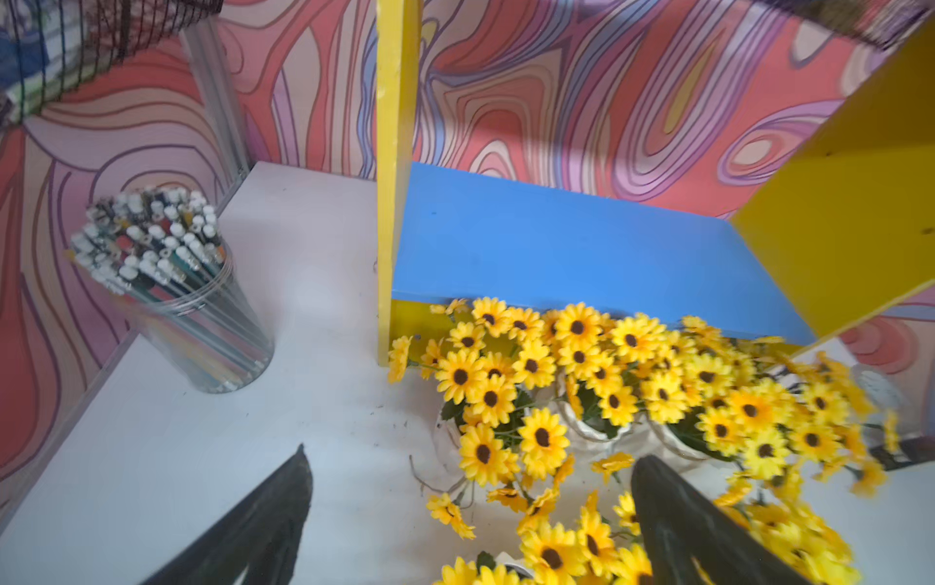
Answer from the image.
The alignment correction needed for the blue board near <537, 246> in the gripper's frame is 0.076 m to the right and 0.040 m down.
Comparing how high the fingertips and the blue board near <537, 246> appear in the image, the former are lower.
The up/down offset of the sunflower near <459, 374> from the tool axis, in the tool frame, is 0.074 m down.
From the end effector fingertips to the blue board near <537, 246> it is 0.298 m.
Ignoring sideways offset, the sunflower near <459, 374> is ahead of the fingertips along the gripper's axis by 0.126 m.
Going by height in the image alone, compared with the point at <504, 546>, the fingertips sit higher.
